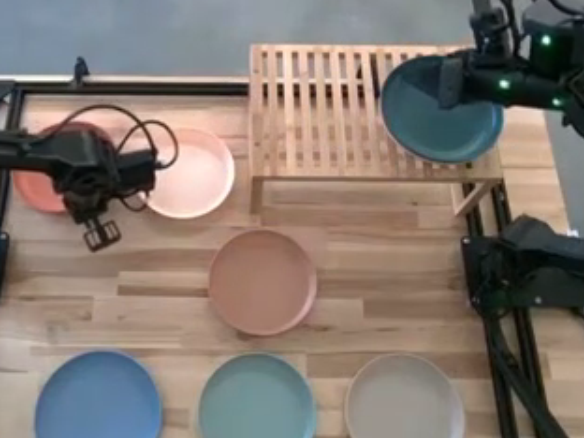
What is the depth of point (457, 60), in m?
0.666
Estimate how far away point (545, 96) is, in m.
0.682
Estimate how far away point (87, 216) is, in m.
0.978
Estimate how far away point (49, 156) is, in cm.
77.6
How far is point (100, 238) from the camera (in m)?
0.961
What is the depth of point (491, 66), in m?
0.709
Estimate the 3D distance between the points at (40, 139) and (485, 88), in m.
0.561
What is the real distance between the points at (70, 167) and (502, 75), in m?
0.548
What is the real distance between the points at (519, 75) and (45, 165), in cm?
59.3
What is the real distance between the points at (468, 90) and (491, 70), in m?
0.034
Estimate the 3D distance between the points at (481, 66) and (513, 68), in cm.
3.5
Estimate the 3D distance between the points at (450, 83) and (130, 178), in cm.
46.1
